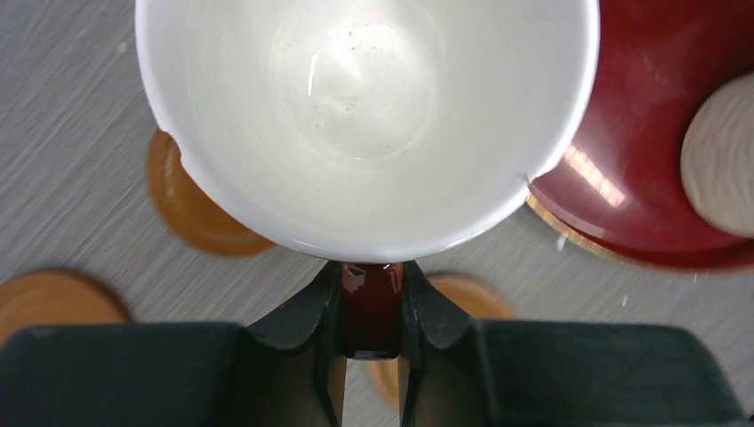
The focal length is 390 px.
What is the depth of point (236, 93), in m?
0.113
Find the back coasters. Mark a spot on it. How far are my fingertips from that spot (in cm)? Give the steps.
Where the fingertips would meet: pixel (370, 262), depth ≈ 14.9 cm
Back coasters: pixel (191, 208), depth ≈ 25.5 cm
Ahead = object depth - fingertip depth = 25.5 - 14.9 = 10.6 cm
Right of the fingertips ≈ -12.1 cm
Down from the fingertips ≈ -2.3 cm
Straight-line distance = √(ahead² + right² + down²) = √(10.6² + (-12.1)² + (-2.3)²) = 16.2 cm
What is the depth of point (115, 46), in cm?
25.1
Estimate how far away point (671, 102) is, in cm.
24.5
